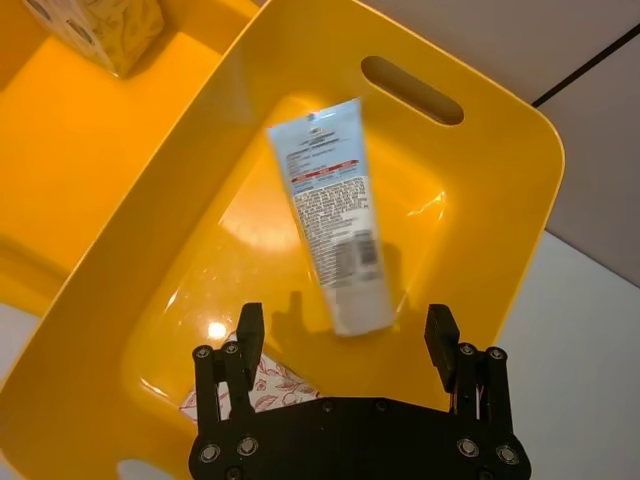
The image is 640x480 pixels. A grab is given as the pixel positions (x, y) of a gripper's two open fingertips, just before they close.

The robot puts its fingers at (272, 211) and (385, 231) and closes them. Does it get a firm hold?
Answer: Yes

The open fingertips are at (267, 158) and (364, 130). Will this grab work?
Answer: No

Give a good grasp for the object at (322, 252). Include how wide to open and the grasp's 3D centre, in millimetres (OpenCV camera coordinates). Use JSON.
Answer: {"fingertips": [[285, 241], [381, 219]], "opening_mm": 78, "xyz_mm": [10, -8, 304]}

